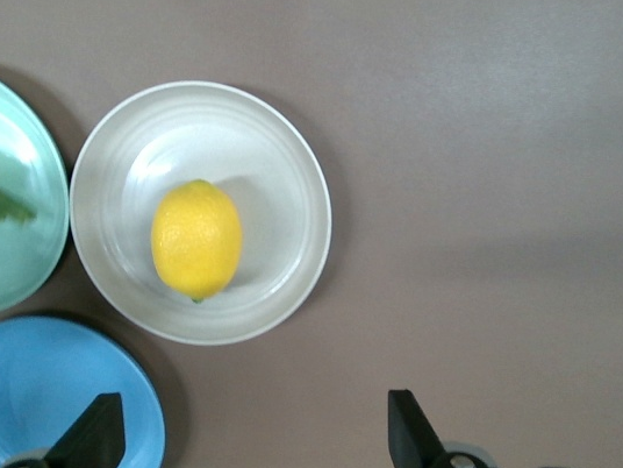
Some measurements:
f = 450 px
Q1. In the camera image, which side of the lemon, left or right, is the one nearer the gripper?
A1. right

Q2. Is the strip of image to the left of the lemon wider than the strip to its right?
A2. no

